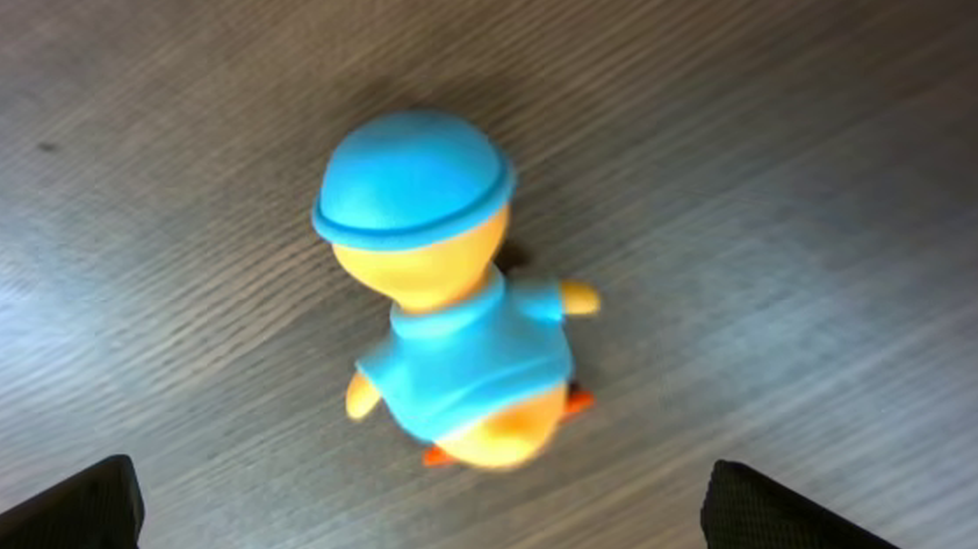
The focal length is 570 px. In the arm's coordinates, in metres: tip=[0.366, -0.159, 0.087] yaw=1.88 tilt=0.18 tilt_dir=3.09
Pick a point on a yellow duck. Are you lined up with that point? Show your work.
Yellow duck: pixel (469, 367)
Where the gripper would land: (412, 341)
Gap right in the image ≈ 0.015 m
Gap up in the image ≈ -0.005 m
Image right, in the arm's axes = (cos(yaw), sin(yaw)) = (cos(1.88), sin(1.88)) = (-0.304, 0.953)
Image up, in the arm's axes = (-sin(yaw), cos(yaw)) = (-0.953, -0.304)
Move = gap right × image right + gap up × image up = 0.015 × (-0.304, 0.953) + (-0.005) × (-0.953, -0.304) = (0.000, 0.016) m
Target = tip + move = (0.366, -0.159) + (0.000, 0.016) = (0.366, -0.143) m
Length of the move = √(0.000² + 0.016²) = 0.016 m
Lined up (within 0.02 m)? 0.016 < 0.02, so yes
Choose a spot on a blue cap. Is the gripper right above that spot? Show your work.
Blue cap: pixel (418, 181)
Where the gripper would land: (412, 341)
Gap right in the image ≈ 0.002 m
Gap up in the image ≈ 0.045 m
Image right, in the arm's axes = (cos(yaw), sin(yaw)) = (cos(1.88), sin(1.88)) = (-0.304, 0.953)
Image up, in the arm's axes = (-sin(yaw), cos(yaw)) = (-0.953, -0.304)
Move = gap right × image right + gap up × image up = 0.002 × (-0.304, 0.953) + 0.045 × (-0.953, -0.304) = (-0.043, -0.012) m
Target = tip + move = (0.366, -0.159) + (-0.043, -0.012) = (0.323, -0.171) m
Length of the move = √((-0.043)² + (-0.012)²) = 0.045 m
Lined up (within 0.02 m)? 0.045 ≥ 0.02, so no
